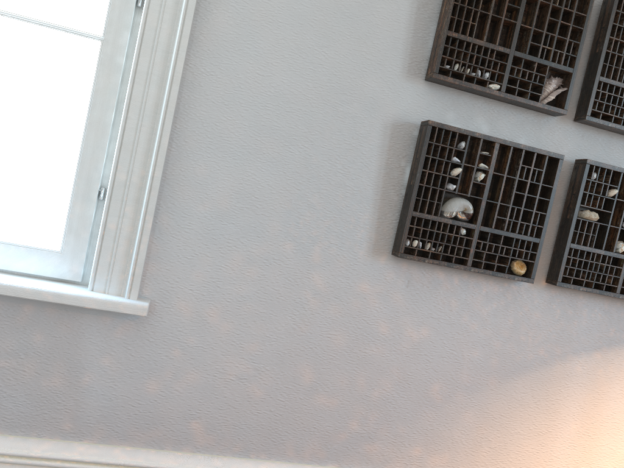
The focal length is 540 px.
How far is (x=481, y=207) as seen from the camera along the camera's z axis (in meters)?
1.64

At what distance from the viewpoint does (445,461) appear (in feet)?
5.71

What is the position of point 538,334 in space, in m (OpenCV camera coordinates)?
(0.75, 0.35, 1.79)

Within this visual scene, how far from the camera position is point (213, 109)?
152 cm

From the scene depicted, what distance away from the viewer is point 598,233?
178cm

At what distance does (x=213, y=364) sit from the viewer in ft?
5.12

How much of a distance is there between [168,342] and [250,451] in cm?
41

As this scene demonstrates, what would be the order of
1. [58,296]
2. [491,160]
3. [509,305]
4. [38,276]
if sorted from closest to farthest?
1. [58,296]
2. [38,276]
3. [491,160]
4. [509,305]

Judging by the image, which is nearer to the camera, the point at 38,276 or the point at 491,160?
the point at 38,276

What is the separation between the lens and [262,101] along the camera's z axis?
1.55 metres

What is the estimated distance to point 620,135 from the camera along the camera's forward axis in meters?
1.82

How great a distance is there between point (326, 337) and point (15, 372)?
0.86 meters

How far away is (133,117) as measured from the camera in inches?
57.5

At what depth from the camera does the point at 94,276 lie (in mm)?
1464

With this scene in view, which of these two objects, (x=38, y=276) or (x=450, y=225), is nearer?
(x=38, y=276)

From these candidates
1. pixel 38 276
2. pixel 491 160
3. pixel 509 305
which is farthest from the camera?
pixel 509 305

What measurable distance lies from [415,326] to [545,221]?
525mm

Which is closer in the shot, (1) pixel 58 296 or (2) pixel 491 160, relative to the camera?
(1) pixel 58 296

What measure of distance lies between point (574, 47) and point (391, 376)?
119cm

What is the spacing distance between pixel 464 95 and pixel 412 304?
26.4 inches

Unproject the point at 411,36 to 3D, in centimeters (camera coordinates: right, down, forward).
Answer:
(30, -59, 164)

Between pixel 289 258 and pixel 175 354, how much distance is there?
1.39 feet

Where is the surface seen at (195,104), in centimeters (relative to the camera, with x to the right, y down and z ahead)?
(-32, -35, 151)
